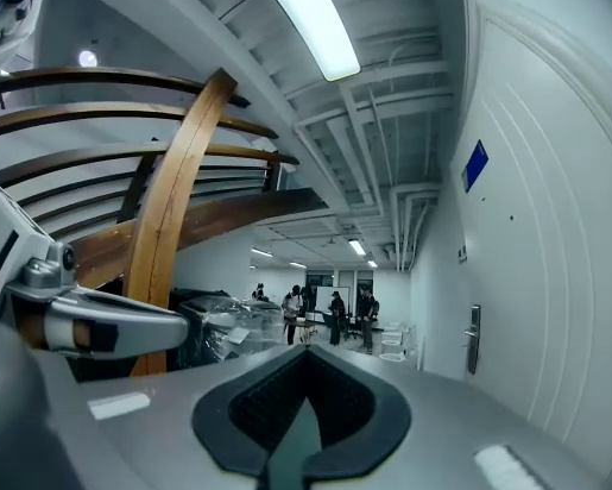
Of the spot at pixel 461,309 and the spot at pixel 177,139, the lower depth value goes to the spot at pixel 177,139.
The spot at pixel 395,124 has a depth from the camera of 108.5 cm.
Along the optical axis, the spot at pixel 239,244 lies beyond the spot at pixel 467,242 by 181.9 cm.
